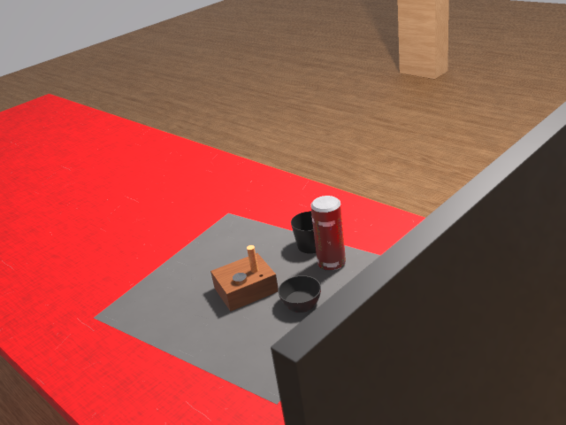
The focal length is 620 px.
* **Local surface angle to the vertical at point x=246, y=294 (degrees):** 0
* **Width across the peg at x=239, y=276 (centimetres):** 2.5
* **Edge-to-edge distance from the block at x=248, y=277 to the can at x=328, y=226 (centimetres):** 9.2
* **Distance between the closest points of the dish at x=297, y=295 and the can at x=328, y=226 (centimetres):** 5.7
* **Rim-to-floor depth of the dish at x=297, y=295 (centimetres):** 2.6
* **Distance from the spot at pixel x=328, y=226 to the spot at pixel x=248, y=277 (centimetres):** 16.7
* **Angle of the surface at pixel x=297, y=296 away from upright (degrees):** 89
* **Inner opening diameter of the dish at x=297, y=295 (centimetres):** 7.1
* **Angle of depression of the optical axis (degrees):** 31
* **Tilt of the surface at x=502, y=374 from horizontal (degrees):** 90
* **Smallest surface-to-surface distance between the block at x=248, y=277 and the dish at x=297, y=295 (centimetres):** 1.8
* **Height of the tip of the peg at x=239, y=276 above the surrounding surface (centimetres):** 0.8
